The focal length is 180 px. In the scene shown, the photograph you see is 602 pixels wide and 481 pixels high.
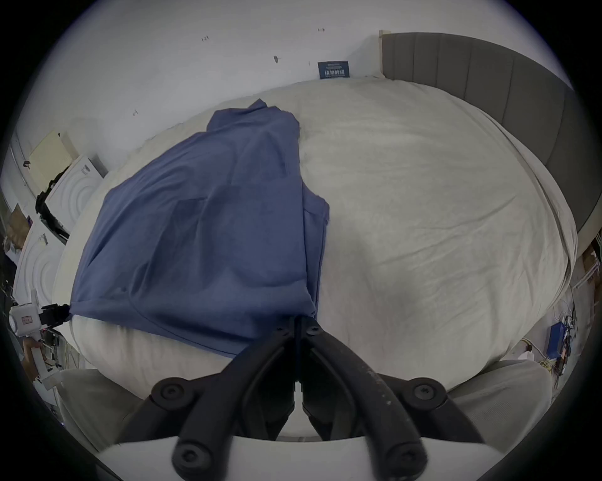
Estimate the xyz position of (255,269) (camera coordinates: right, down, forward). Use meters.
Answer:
(-0.039, 0.024, 0.145)

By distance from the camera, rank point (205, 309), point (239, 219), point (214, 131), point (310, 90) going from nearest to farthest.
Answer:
point (205, 309)
point (239, 219)
point (214, 131)
point (310, 90)

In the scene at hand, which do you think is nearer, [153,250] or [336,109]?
[153,250]

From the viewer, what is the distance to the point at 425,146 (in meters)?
0.20

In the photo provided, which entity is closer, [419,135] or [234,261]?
[234,261]

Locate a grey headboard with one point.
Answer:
[489, 83]

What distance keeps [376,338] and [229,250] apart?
5.67 inches

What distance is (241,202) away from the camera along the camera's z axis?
0.618 ft

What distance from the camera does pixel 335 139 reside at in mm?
234

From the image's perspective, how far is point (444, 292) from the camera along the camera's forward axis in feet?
0.36

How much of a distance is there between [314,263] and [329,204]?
6.5 cm

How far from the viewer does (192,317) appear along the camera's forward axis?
0.422 feet

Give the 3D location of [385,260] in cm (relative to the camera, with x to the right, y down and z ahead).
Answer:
(6.8, 1.5, 13.3)

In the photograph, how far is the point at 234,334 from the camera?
124mm

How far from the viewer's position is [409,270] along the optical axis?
12.5cm

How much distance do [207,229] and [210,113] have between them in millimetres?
751

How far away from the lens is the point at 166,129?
2.562 feet

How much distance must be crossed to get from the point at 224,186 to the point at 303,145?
0.13m
